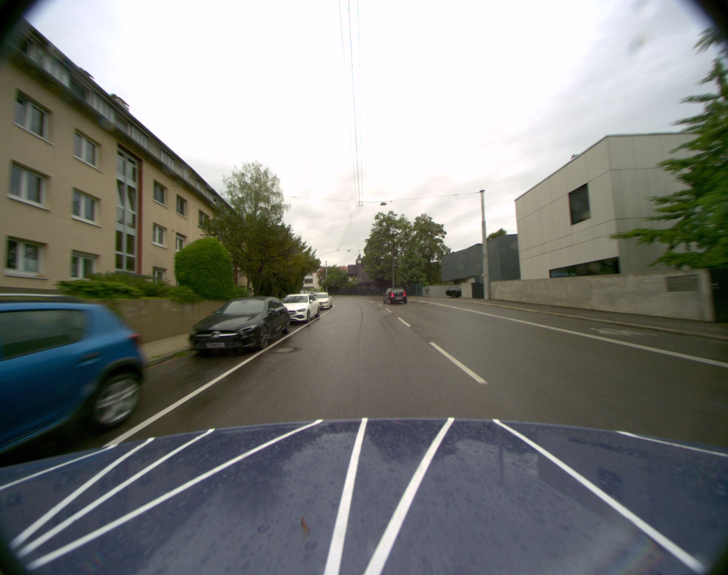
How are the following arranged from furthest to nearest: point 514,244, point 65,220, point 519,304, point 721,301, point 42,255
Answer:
point 514,244
point 519,304
point 65,220
point 42,255
point 721,301

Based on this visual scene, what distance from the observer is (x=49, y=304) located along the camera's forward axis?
227 inches

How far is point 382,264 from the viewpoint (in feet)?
151

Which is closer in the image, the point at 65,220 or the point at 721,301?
the point at 721,301

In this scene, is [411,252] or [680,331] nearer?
[680,331]

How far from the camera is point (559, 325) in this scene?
9.31 meters

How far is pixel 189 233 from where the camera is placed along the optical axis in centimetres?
1945

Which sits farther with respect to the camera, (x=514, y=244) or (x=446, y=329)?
(x=514, y=244)

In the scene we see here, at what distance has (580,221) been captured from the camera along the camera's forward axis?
13.2 meters

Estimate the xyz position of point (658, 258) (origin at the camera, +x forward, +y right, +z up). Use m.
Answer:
(11.17, 12.79, 1.39)

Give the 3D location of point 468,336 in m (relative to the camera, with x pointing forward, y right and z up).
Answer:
(8.26, 3.32, -1.48)

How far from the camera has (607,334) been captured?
7497 mm

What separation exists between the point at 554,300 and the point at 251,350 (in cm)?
1406

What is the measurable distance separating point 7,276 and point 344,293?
5098 cm

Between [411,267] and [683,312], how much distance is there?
33029mm

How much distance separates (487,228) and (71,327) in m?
21.4

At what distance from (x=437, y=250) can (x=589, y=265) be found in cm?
2867

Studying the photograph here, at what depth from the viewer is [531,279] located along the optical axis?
17.1 meters

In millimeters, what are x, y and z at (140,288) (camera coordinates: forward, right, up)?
(10446, -9215, 87)

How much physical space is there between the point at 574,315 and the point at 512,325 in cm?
326

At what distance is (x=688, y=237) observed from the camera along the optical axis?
29.9 ft

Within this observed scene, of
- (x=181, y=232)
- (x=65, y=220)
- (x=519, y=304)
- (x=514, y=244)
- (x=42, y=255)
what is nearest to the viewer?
(x=42, y=255)

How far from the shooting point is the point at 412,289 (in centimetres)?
3805
